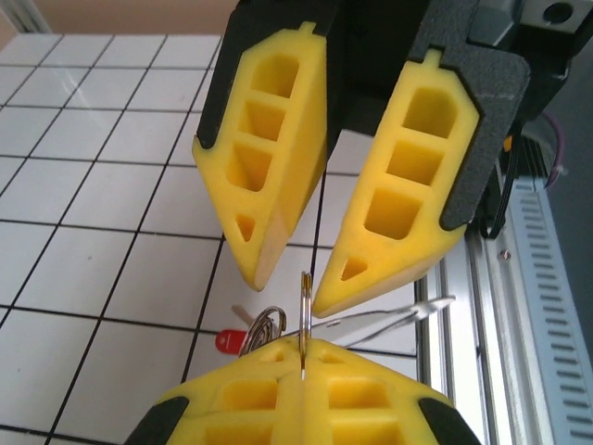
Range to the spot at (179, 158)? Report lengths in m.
The z-distance from the camera to the spot at (179, 158) is 0.465 metres.
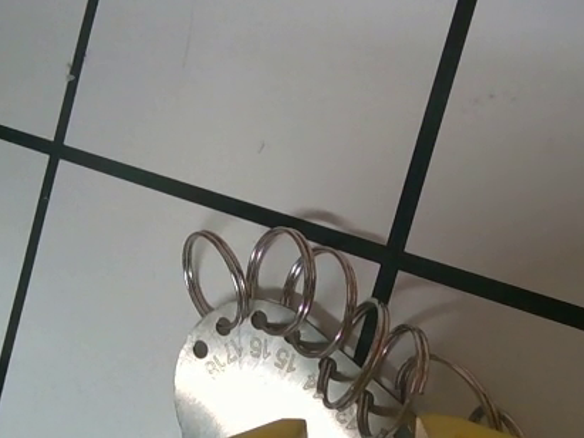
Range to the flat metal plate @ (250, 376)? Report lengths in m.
The z-distance from the camera to the flat metal plate @ (250, 376) is 0.126 metres.
